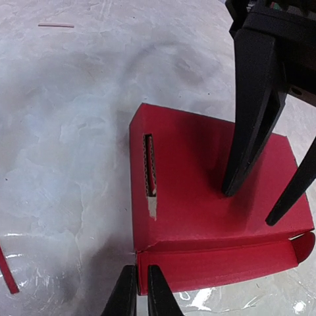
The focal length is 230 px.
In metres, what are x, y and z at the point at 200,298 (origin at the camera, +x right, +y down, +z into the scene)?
(0.025, 0.078, 0.113)

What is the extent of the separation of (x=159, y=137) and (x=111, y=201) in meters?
0.043

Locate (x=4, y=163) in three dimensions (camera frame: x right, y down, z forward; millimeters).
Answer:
(-85, 3, 109)

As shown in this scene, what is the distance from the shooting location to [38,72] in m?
0.148

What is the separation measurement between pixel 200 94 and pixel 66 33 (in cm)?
13.4

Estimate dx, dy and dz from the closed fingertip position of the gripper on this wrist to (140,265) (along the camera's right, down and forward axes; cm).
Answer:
(-0.1, 0.1, 1.2)

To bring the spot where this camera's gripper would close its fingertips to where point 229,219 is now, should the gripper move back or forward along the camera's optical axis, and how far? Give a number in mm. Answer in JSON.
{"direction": "forward", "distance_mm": 21}

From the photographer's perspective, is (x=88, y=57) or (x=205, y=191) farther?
(x=88, y=57)

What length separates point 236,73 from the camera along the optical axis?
9.6 cm

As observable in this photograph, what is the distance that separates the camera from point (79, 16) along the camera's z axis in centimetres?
20.2

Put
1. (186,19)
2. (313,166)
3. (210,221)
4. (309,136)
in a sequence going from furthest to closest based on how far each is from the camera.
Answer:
(186,19) > (309,136) > (210,221) > (313,166)

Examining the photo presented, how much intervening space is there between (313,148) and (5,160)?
0.497 feet

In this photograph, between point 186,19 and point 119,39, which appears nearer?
point 119,39

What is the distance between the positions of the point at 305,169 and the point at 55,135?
13.2cm

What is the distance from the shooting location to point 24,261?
0.297 feet

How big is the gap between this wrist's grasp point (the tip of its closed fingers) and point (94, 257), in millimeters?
27

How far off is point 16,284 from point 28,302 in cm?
1.0

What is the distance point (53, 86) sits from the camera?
14.6 centimetres

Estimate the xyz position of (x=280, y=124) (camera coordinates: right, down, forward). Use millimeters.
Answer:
(134, -37, 230)

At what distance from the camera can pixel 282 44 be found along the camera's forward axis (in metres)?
0.086

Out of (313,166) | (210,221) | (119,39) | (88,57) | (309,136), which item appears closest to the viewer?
(313,166)

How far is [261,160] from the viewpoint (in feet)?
0.477

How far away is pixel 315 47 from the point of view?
74 millimetres

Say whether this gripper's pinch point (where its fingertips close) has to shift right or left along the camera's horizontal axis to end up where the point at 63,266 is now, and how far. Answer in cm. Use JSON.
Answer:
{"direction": "left", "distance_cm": 3.8}

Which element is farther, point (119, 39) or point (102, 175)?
point (119, 39)

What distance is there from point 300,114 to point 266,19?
229 millimetres

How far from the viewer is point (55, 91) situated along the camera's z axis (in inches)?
5.72
